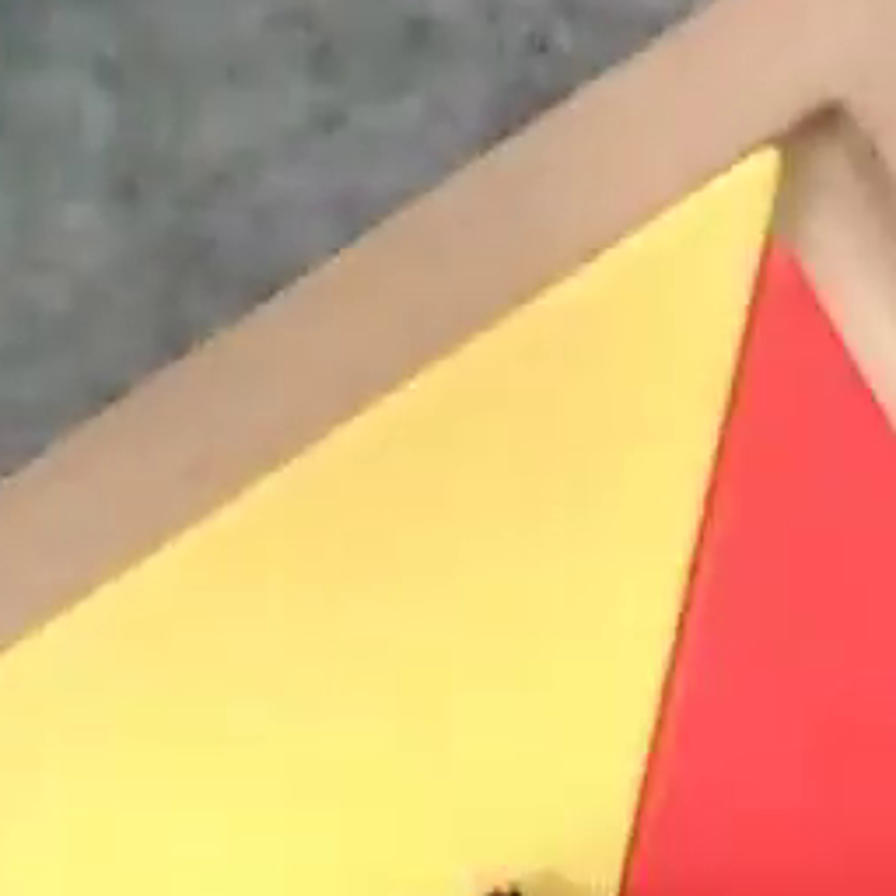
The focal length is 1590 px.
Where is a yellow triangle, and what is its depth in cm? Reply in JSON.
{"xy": [358, 705], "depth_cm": 12.1}
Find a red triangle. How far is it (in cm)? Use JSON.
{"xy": [887, 852], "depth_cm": 12.8}
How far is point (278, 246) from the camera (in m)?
0.12
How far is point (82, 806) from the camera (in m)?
0.12
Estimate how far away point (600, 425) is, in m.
0.12
